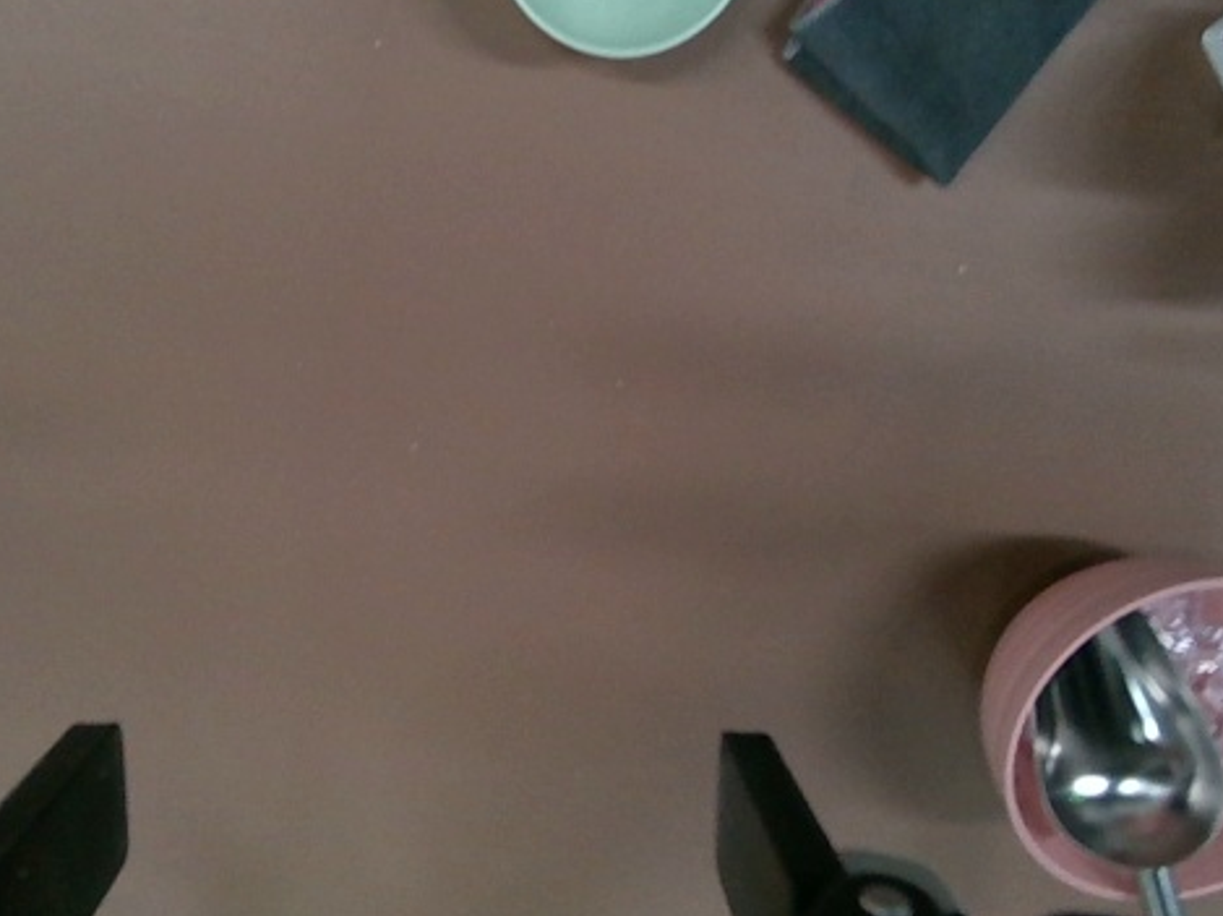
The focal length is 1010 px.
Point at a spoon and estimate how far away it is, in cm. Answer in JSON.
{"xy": [1159, 734], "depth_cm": 56.0}
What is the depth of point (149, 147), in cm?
51.2
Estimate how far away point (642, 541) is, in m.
0.58
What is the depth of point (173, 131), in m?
0.51
